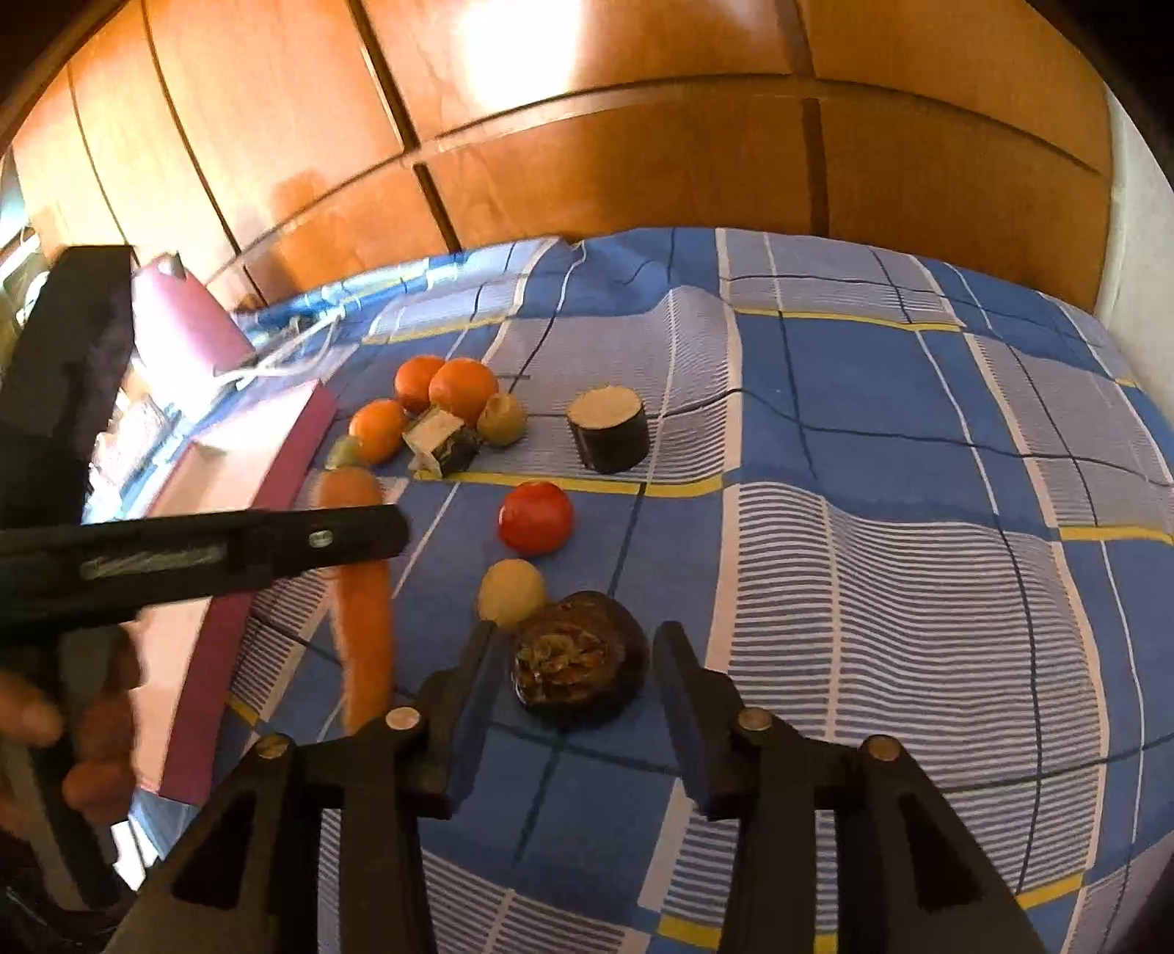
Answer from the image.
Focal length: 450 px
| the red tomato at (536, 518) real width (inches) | 1.2 |
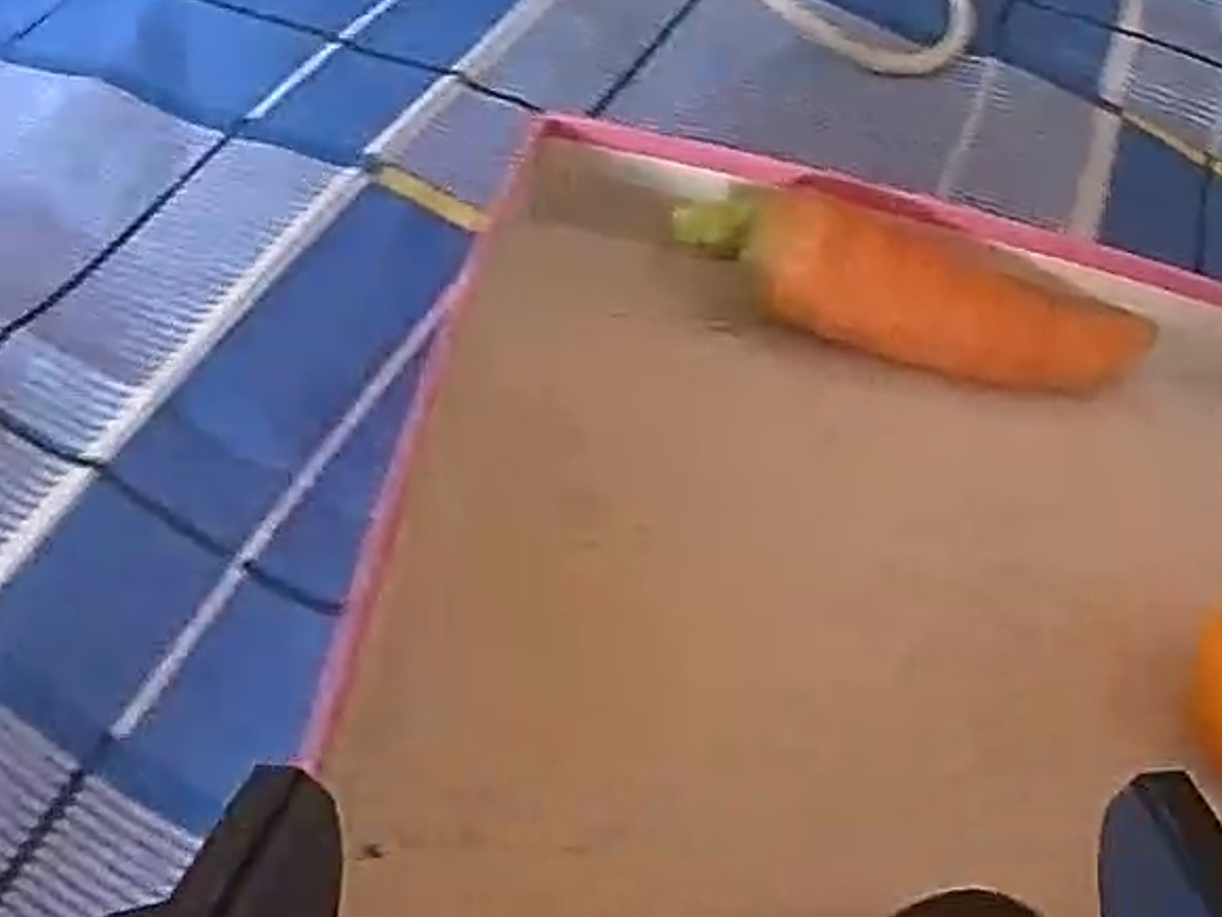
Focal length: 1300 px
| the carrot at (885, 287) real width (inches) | 1.2 |
